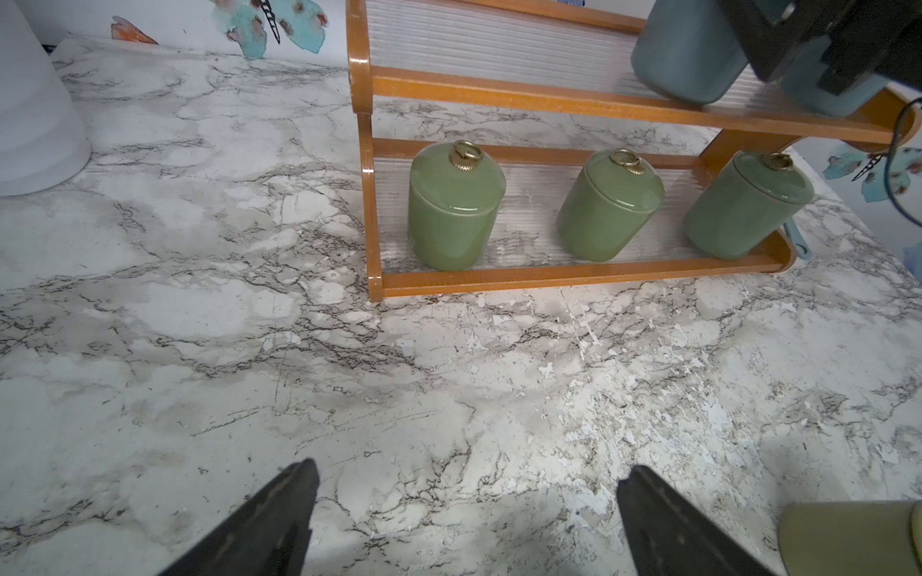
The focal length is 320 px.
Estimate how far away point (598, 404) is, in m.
0.279
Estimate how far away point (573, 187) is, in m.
0.307
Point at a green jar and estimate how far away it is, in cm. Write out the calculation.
Position in the image: (616, 195)
Edges: (576, 180), (638, 230)
Size in the image = √((638 − 576)² + (230 − 180)²) = 80 px
Actual size ≈ 7.1 cm
Distance = focal length × actual size ÷ size in the image = 320 × 7.1 ÷ 80 = 28.4 cm
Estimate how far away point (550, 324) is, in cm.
30.9
